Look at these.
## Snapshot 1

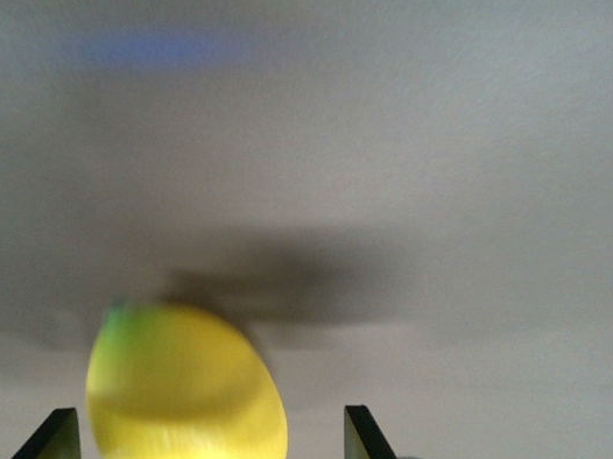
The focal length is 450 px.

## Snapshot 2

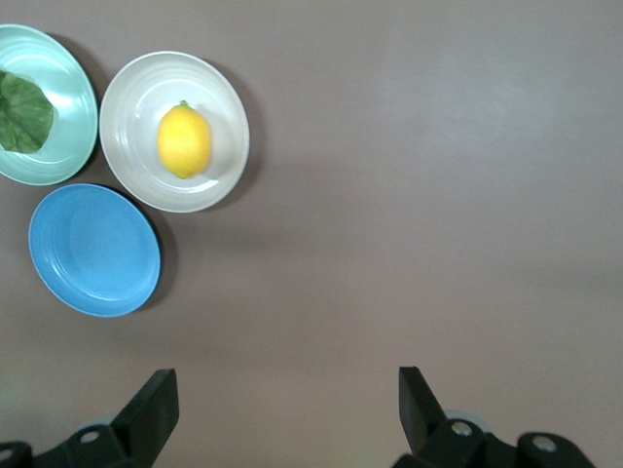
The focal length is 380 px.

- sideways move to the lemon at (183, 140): 14 cm left
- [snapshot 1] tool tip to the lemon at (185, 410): 3 cm
